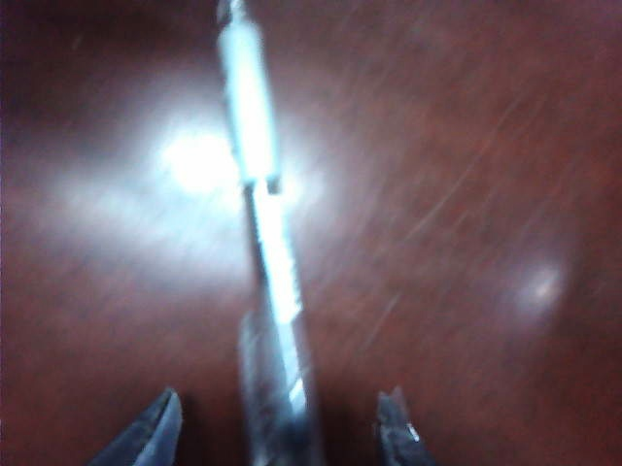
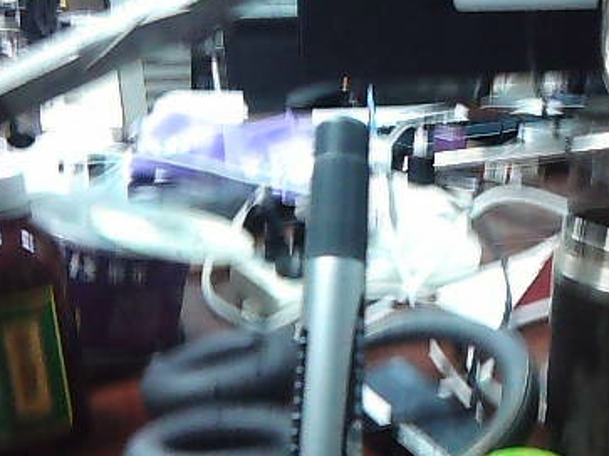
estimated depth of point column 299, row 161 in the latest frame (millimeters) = 851
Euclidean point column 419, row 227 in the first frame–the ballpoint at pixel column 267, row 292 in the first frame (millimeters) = 45
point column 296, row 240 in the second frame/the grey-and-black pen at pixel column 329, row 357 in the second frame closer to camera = grey-and-black pen at pixel column 329, row 357 in the second frame
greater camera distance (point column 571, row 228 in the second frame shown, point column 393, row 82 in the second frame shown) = point column 393, row 82 in the second frame shown
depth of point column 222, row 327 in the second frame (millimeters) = 622
